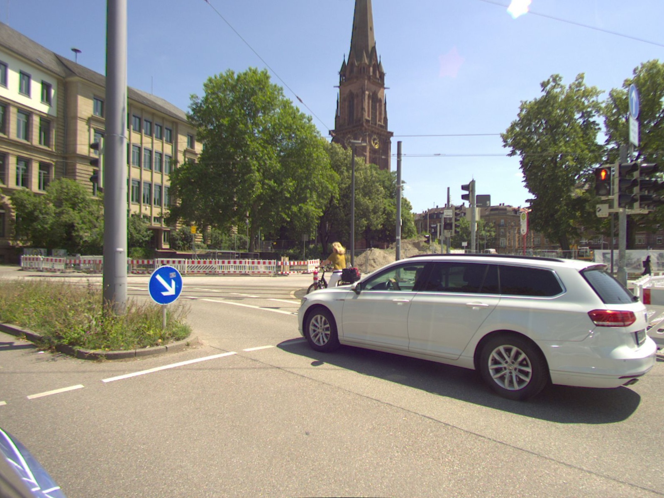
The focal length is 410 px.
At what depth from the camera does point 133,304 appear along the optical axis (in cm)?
629

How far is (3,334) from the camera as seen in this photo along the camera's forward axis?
293 inches

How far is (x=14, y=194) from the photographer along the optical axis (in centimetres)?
3853

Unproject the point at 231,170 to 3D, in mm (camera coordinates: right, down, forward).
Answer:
(-11153, -8530, 46482)

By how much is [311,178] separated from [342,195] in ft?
22.6

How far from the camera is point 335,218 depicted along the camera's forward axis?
174ft

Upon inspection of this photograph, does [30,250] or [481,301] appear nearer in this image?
[481,301]

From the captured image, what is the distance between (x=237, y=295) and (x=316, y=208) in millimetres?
33913

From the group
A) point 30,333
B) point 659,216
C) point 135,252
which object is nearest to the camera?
point 30,333

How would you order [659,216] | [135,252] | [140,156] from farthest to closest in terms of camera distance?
[140,156] → [659,216] → [135,252]

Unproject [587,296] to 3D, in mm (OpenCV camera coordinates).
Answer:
(2348, 422, 3721)

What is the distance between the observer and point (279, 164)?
43.3m

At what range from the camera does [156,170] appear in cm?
5643

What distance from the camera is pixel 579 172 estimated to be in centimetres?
3926

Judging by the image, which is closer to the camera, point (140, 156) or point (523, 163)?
point (523, 163)

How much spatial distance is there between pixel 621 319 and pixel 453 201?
1595 cm

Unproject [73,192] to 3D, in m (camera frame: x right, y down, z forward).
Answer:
(-23.41, -4.97, 38.39)

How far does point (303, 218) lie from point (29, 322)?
39.5 m

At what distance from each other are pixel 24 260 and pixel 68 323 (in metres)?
31.0

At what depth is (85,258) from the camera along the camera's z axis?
33944 mm

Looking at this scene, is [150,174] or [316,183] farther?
[150,174]

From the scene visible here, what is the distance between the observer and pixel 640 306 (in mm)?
3507

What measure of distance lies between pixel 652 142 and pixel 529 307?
4477cm
